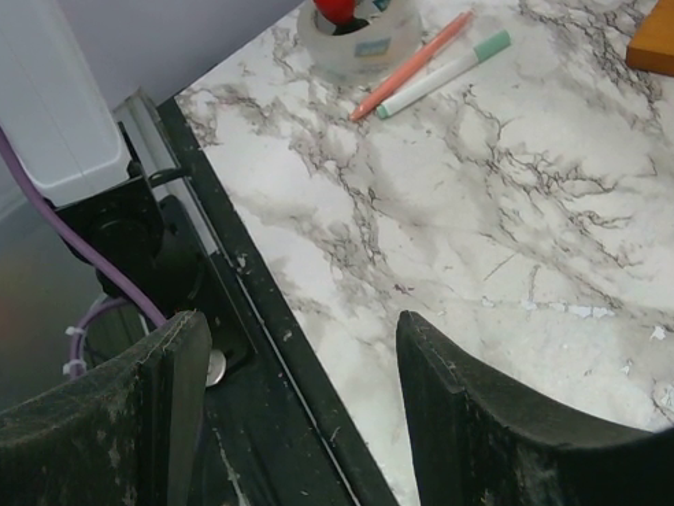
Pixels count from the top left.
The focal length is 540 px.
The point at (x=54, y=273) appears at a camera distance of 52 cm.
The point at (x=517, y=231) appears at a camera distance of 36 cm.
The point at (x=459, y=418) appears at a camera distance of 8 cm.
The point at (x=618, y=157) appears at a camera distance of 36 cm.
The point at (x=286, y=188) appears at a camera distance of 46 cm.
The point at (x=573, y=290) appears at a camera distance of 33 cm.
